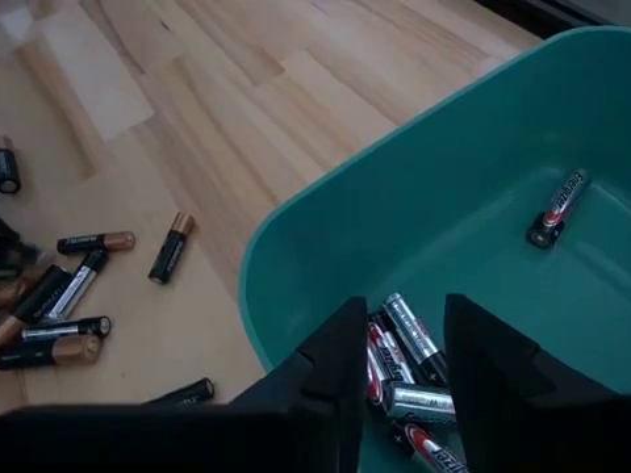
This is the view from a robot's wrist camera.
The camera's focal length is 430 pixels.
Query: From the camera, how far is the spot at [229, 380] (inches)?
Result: 8.3 in.
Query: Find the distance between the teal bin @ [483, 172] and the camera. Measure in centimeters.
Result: 20.4 cm.
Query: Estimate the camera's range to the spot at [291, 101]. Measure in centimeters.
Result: 30.4 cm.
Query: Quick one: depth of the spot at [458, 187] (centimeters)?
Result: 20.2 cm.
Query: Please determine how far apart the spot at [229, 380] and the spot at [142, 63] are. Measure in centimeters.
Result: 27.7 cm.
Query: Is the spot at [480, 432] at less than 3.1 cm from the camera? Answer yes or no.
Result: No.
